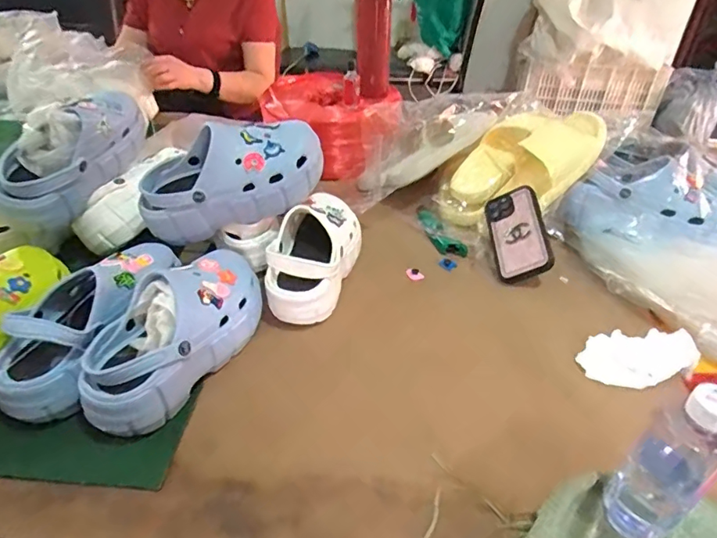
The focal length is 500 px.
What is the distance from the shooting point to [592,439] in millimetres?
518

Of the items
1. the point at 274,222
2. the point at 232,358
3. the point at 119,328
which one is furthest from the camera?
the point at 274,222

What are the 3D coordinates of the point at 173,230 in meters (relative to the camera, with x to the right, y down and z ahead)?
(-0.246, -0.051, 0.667)

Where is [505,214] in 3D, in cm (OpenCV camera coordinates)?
(22.6, -8.4, 77.4)

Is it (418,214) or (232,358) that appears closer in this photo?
(232,358)

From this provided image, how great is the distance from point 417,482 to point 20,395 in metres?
0.408

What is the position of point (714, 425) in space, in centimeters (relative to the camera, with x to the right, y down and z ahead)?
(25.1, 11.0, 35.5)

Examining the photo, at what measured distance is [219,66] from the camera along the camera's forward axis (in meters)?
1.223

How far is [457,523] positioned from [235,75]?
111.6 centimetres

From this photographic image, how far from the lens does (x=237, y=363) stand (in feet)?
2.003

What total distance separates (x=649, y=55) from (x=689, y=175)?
1546mm

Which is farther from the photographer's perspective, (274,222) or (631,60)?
(631,60)

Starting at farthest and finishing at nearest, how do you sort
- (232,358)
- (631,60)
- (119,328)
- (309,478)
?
(631,60) → (232,358) → (119,328) → (309,478)

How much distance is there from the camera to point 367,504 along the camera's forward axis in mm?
480

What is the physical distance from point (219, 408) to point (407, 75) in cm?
188.5

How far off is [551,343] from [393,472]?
0.888 ft

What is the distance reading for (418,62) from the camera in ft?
6.823

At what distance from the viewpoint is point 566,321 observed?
2.189 feet

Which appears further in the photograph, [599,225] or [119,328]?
[599,225]

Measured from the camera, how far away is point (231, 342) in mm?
600

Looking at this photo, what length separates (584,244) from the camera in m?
0.758

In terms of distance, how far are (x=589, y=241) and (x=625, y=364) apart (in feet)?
0.723

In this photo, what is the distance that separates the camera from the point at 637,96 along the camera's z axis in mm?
1986
